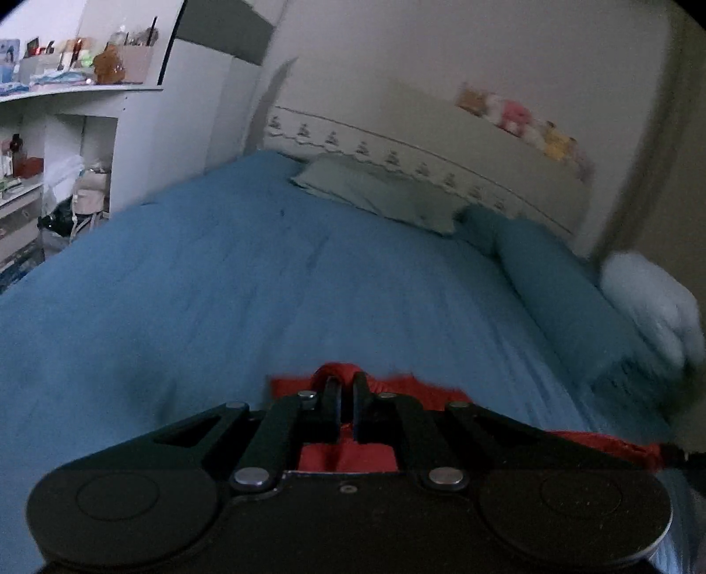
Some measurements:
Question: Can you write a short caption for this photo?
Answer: A black gripper reaches over red fabric on a bed in a dimly lit bedroom.

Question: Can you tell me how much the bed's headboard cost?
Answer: I can't tell its price from a photo.

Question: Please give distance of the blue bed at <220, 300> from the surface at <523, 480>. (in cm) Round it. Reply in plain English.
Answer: The distance is about 52 centimetres.

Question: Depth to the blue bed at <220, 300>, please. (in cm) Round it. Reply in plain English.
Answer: About 50 centimetres from the camera.

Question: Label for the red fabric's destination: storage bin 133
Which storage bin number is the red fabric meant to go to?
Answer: The red fabric is meant to go to storage bin 133.

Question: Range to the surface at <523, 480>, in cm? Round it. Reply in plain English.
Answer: Roughly 5 centimetres.

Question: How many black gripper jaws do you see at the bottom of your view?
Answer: Two.

